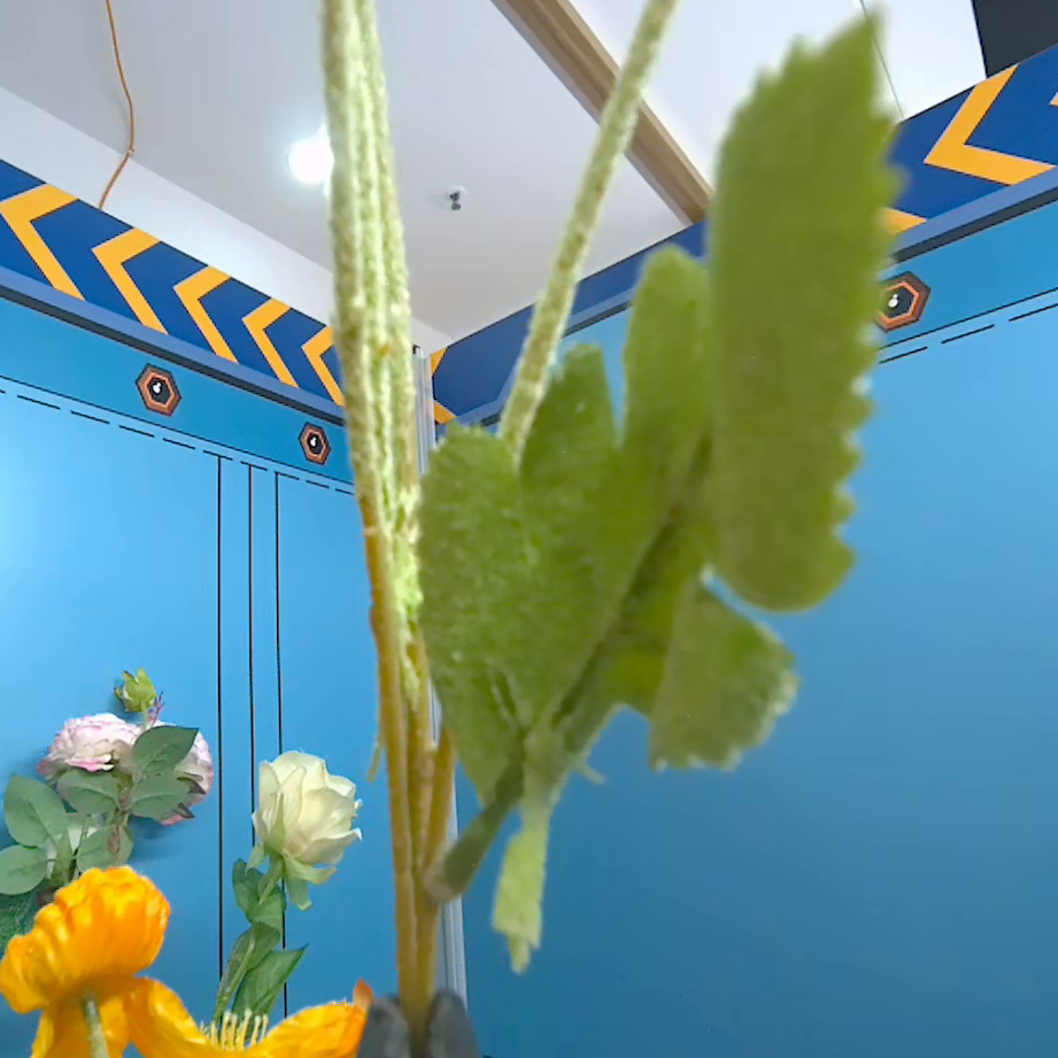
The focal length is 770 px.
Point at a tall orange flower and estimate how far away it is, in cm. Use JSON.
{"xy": [90, 943], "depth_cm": 18.4}
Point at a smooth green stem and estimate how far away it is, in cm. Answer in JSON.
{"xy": [97, 1039], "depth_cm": 19.1}
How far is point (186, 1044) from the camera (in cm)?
19.7
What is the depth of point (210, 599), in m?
0.744
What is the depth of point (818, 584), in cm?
7.4
